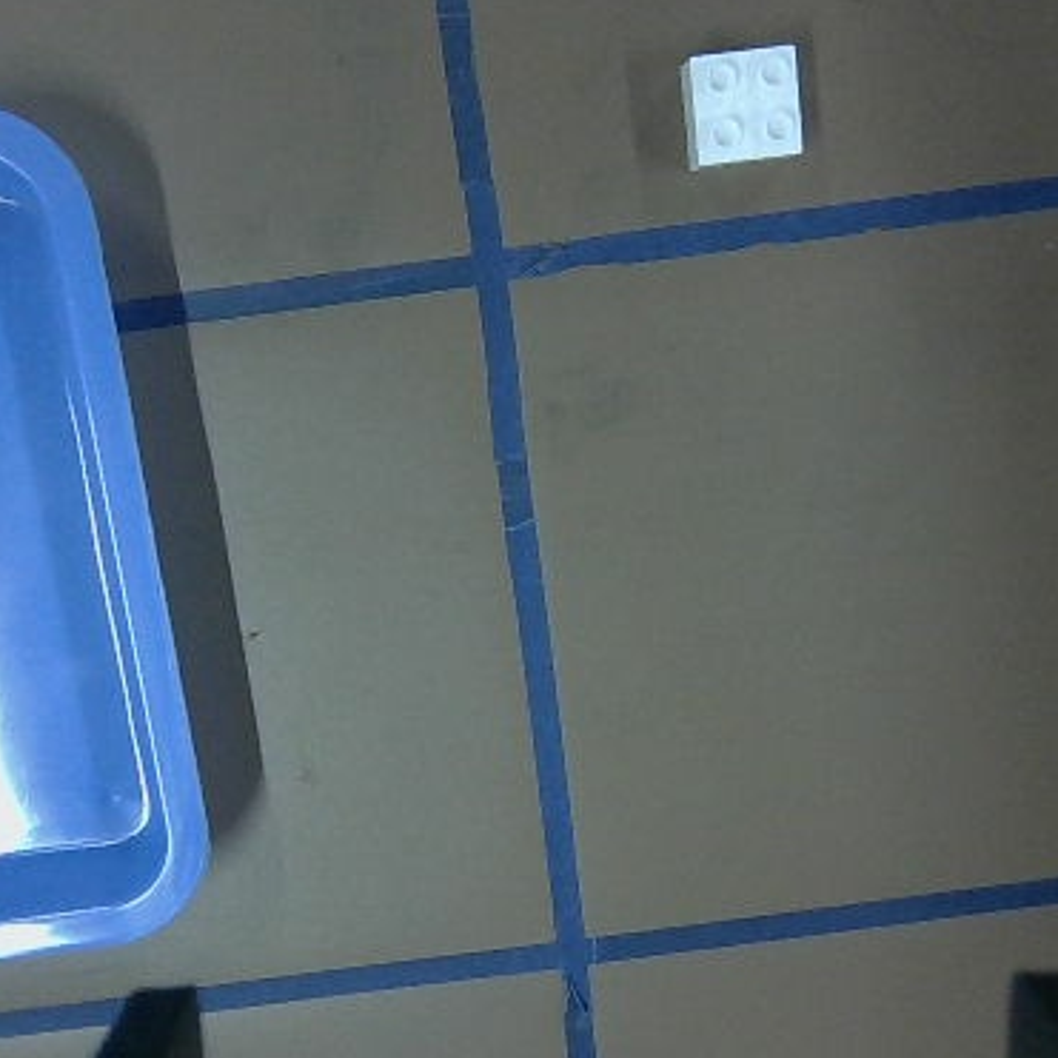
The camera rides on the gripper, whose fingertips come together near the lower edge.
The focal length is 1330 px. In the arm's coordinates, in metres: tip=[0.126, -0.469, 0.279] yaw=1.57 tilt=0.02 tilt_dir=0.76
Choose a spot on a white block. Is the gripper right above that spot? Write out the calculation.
White block: pixel (742, 118)
Spot straight below the gripper: (524, 599)
Gap right in the picture ≈ 0.066 m
Gap up in the picture ≈ 0.149 m
Picture right, in the arm's axes = (cos(yaw), sin(yaw)) = (cos(1.57), sin(1.57)) = (0.001, 1.000)
Picture up, in the arm's axes = (-sin(yaw), cos(yaw)) = (-1.000, 0.001)
Move = gap right · picture right + gap up · picture up = 0.066 · (0.001, 1.000) + 0.149 · (-1.000, 0.001) = (-0.149, 0.066) m
New position = tip + move = (0.126, -0.469) + (-0.149, 0.066) = (-0.023, -0.403) m
Distance to move = √((-0.149)² + 0.066²) = 0.163 m
Lined up (within 0.02 m)? 0.163 ≥ 0.02, so no
